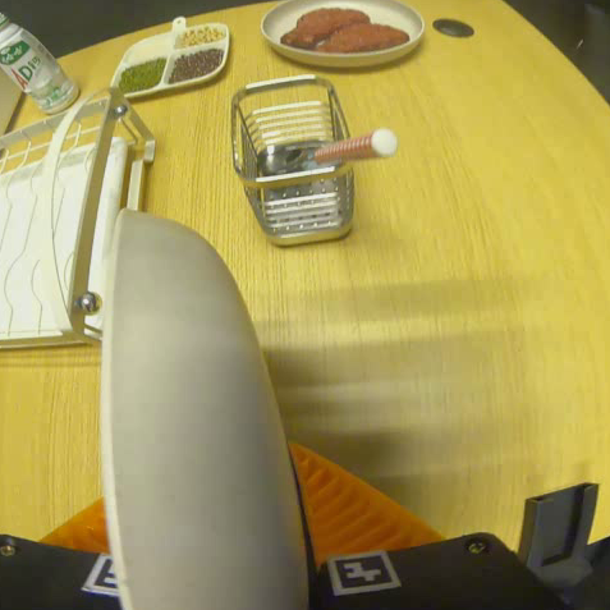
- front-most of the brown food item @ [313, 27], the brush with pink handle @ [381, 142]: The brush with pink handle
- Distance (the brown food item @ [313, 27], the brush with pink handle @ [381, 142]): 14.4 in
